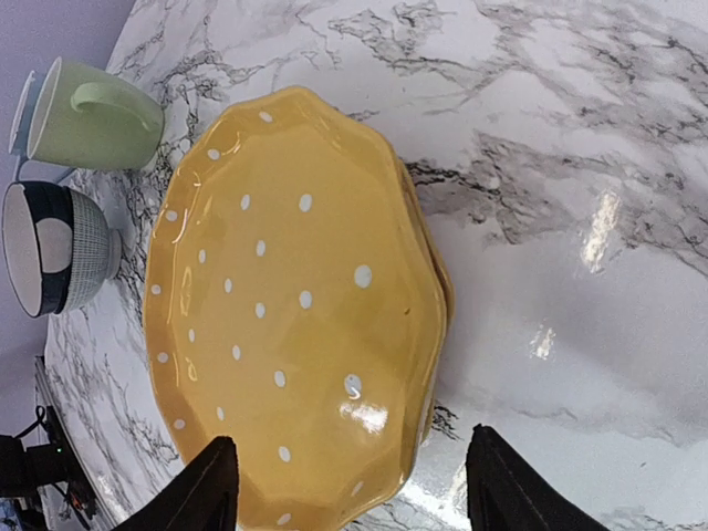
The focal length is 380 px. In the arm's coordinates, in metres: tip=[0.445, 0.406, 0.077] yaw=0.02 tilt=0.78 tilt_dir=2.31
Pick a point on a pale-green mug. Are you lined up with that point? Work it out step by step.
Pale-green mug: pixel (94, 122)
Going straight down, the gripper lands at: (398, 426)
Error right in the picture ≈ -0.206 m
Error up in the picture ≈ 0.165 m
Picture right, in the arm's axes = (cos(yaw), sin(yaw)) = (cos(0.02), sin(0.02)) = (1.000, 0.020)
Picture up, in the arm's axes = (-sin(yaw), cos(yaw)) = (-0.020, 1.000)
Move = error right × picture right + error up × picture up = -0.206 × (1.000, 0.020) + 0.165 × (-0.020, 1.000) = (-0.209, 0.161) m
Target = tip + move = (0.445, 0.406) + (-0.209, 0.161) = (0.236, 0.567) m
Length of the move = √((-0.209)² + 0.161²) = 0.264 m
Lined up (within 0.02 m)? 0.264 ≥ 0.02, so no
